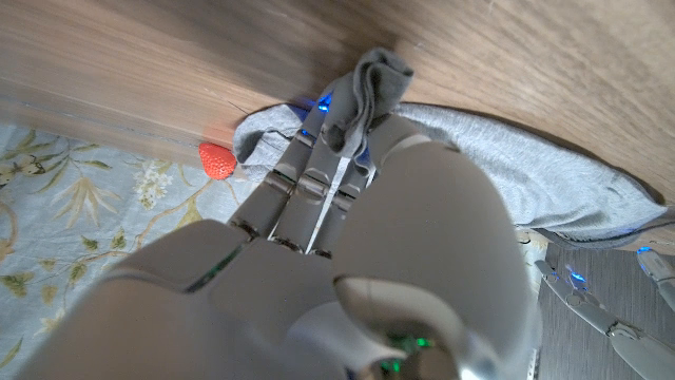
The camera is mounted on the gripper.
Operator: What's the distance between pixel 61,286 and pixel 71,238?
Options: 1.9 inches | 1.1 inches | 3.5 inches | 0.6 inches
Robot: 3.5 inches
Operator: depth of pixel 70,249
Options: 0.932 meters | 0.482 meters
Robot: 0.482 meters
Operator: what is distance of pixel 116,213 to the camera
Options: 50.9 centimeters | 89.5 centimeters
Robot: 50.9 centimeters
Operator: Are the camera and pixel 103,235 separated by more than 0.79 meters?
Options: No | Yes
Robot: No
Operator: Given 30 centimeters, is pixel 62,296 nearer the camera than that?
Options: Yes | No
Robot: No
